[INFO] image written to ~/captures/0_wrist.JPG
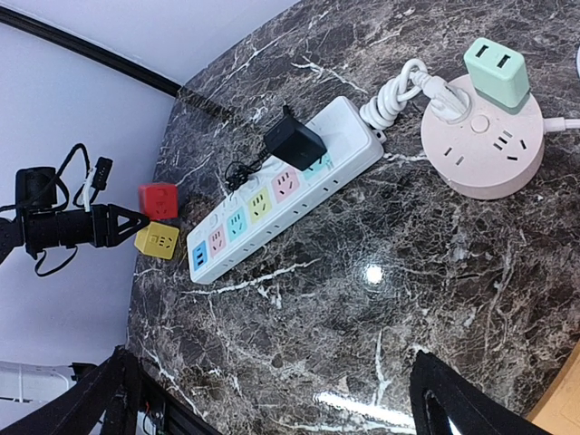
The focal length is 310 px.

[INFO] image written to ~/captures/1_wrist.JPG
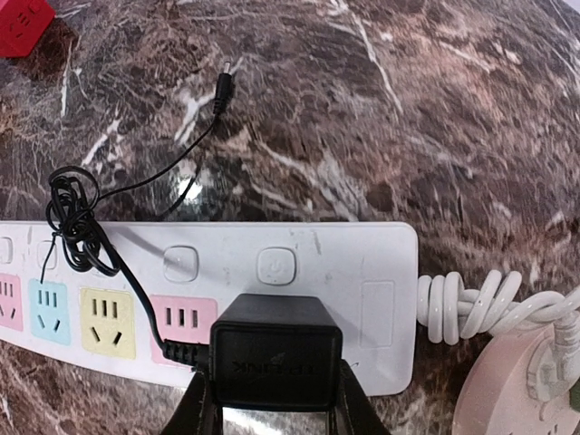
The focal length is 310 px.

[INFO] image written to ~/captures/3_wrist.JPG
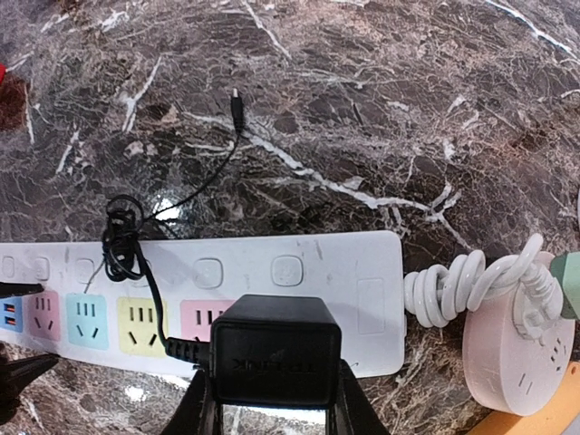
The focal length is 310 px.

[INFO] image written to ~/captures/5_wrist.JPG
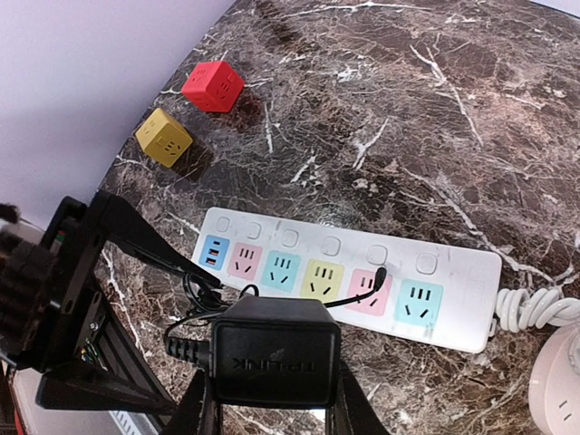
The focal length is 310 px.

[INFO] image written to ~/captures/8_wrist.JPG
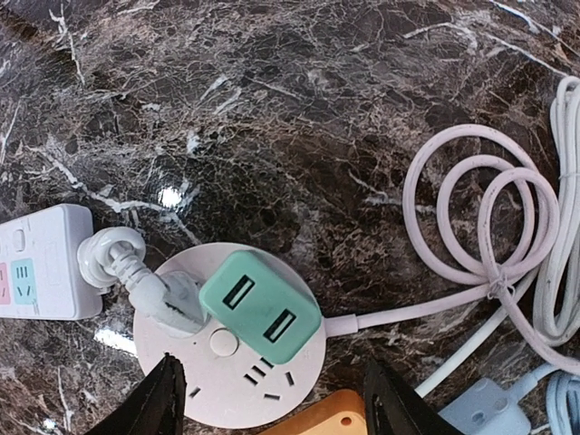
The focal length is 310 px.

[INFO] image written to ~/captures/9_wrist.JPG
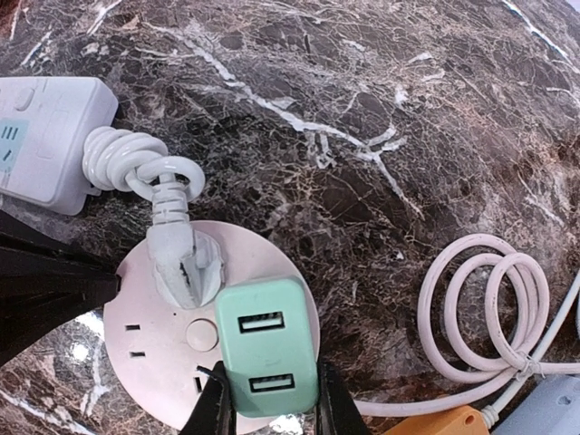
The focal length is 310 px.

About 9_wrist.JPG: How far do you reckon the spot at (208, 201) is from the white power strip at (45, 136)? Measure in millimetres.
103 mm.
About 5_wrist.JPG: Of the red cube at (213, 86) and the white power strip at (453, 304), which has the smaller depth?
The white power strip.
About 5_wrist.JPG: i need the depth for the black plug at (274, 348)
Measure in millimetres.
78 mm.
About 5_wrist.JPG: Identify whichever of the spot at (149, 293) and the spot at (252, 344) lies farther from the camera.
The spot at (149, 293).
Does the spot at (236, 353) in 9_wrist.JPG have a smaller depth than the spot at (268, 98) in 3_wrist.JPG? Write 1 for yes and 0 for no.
1
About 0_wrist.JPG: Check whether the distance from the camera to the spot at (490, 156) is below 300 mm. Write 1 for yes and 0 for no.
1
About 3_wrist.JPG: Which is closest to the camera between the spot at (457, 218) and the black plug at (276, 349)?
The black plug at (276, 349).
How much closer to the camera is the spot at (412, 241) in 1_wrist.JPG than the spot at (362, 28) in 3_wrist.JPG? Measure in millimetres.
87 mm.
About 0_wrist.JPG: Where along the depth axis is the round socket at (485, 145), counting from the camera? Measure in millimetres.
186 mm.
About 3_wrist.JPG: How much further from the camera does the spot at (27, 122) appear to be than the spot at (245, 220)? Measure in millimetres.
30 mm.
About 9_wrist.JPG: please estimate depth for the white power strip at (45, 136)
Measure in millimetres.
135 mm.
